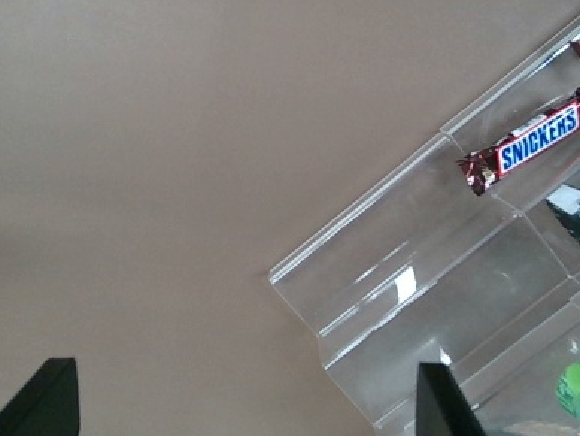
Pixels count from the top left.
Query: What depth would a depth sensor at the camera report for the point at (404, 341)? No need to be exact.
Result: approximately 24 inches
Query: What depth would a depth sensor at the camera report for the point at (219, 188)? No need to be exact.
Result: approximately 23 inches
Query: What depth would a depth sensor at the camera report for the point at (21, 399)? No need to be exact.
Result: approximately 5 inches
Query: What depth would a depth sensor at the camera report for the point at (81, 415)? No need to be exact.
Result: approximately 28 inches
